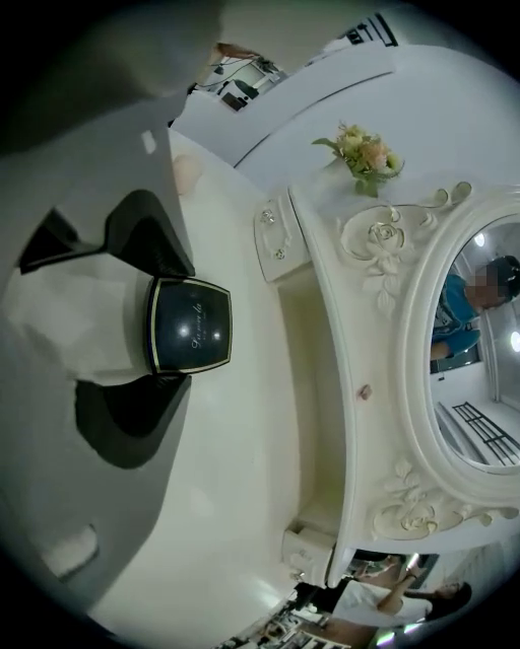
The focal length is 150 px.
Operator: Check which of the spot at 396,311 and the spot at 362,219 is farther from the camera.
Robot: It's the spot at 362,219.
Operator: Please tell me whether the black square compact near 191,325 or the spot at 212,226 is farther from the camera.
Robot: The spot at 212,226, by depth.
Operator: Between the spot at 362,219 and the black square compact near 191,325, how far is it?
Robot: It's about 350 mm.
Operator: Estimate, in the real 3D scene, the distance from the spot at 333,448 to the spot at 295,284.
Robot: ~295 mm
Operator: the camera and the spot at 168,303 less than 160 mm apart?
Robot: yep
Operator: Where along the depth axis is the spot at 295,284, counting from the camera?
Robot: The depth is 238 mm.
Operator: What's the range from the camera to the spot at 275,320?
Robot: 224 mm or so.
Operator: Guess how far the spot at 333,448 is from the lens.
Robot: It's 215 mm away.
